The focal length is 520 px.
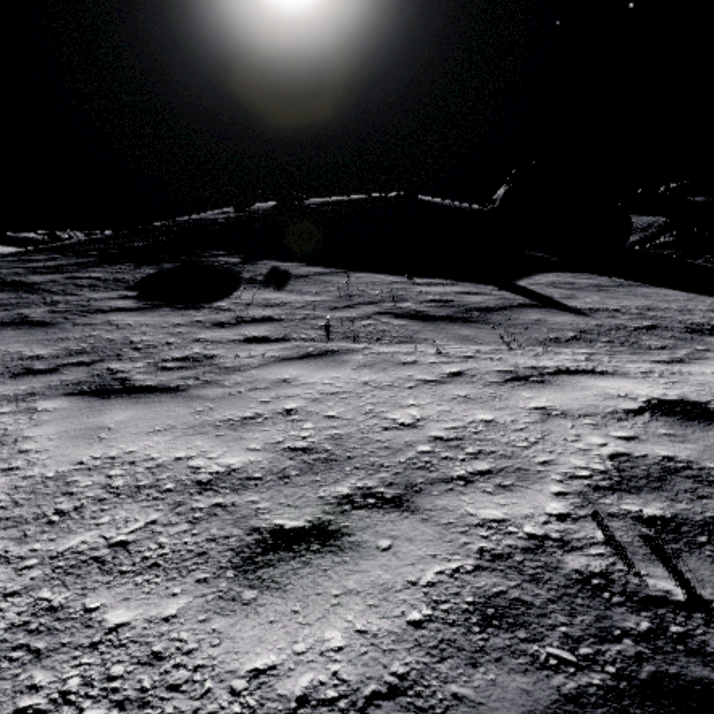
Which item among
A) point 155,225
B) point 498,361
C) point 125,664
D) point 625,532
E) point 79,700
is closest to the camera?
point 79,700

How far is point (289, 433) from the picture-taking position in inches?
117

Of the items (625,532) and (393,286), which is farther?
(393,286)

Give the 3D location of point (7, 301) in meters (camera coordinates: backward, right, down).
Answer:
(-8.63, -6.27, -0.99)

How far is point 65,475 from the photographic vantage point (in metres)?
2.60

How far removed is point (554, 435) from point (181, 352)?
3.93 meters

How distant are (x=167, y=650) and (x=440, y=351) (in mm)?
4000

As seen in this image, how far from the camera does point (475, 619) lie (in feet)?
5.16

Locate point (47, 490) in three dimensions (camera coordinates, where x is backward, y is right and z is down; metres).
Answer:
(-2.45, -1.51, 0.64)

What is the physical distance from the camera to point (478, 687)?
1.37 metres

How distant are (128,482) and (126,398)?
1.66 m

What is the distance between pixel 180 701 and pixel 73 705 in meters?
0.27

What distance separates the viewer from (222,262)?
12.1 metres

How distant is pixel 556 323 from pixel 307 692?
6169mm

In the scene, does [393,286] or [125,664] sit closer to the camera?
[125,664]

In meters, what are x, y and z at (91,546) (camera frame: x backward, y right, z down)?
(-1.97, -1.02, 0.72)

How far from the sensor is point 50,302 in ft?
27.5

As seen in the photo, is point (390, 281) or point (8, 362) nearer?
point (8, 362)

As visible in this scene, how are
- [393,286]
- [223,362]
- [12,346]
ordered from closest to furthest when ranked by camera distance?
1. [223,362]
2. [12,346]
3. [393,286]

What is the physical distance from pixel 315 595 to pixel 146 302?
747 cm

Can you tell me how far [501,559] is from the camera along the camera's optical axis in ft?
5.96

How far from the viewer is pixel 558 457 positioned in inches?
98.3

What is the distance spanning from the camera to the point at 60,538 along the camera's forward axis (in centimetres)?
203
